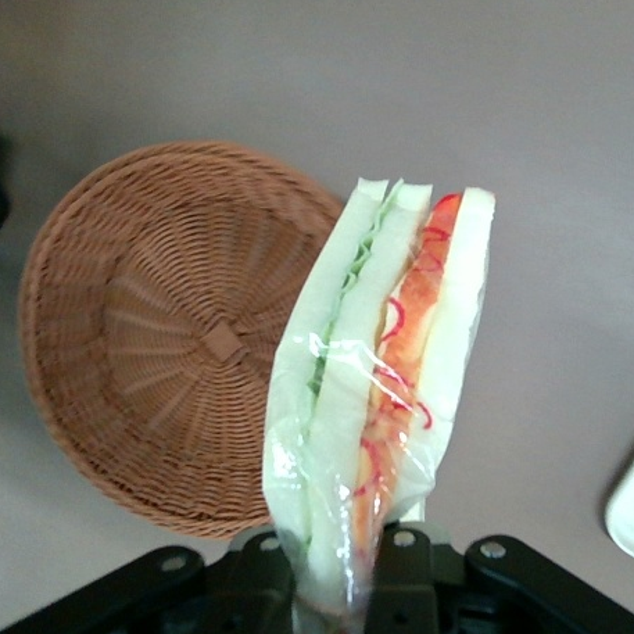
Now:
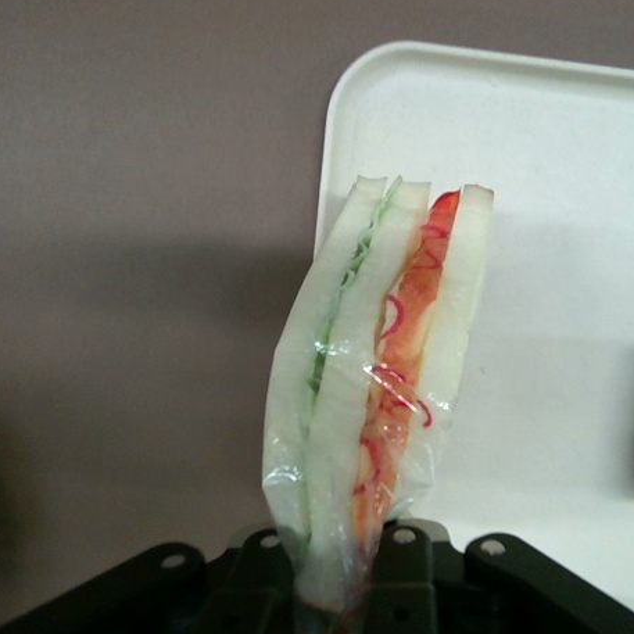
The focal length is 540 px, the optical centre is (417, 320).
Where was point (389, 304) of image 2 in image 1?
moved
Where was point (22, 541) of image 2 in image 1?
hidden
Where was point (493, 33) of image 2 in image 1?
out of view
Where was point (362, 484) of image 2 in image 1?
moved
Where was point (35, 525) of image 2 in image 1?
hidden
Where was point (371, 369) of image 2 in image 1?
moved
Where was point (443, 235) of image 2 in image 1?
moved
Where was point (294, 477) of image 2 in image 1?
moved
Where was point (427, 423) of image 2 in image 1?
moved
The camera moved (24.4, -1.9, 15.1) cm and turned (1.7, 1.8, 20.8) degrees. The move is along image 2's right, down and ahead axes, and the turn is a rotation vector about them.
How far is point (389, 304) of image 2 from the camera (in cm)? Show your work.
Match in image 1: it moved, so can't triangulate
Estimated depth ≈ 14.2 cm
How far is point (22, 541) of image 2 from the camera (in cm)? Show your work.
Match in image 1: hidden, so can't triangulate
Estimated depth ≈ 28.5 cm
